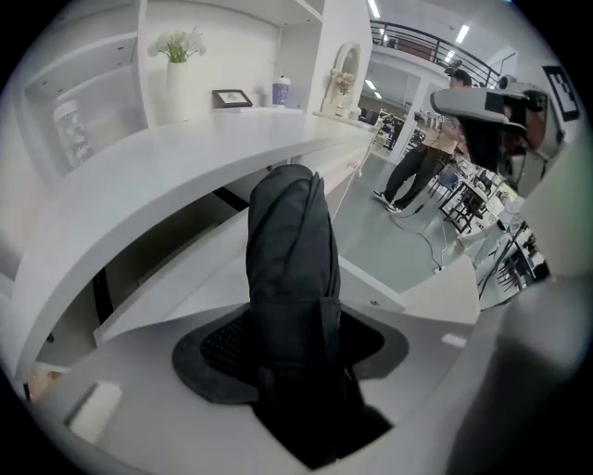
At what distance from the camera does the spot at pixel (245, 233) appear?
about 24.8 cm
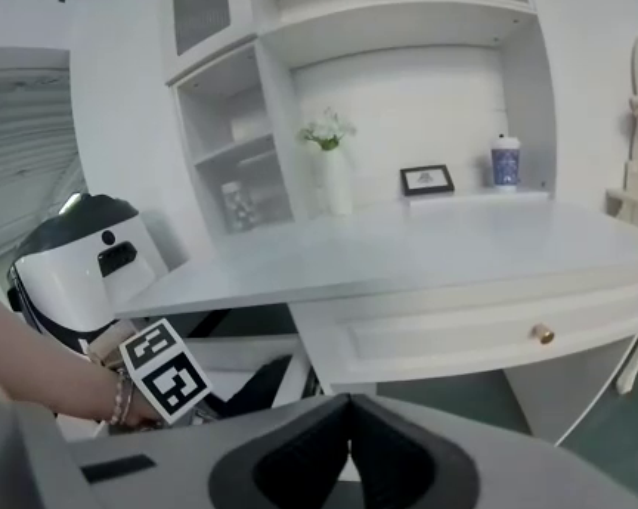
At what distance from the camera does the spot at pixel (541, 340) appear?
about 16.1 cm
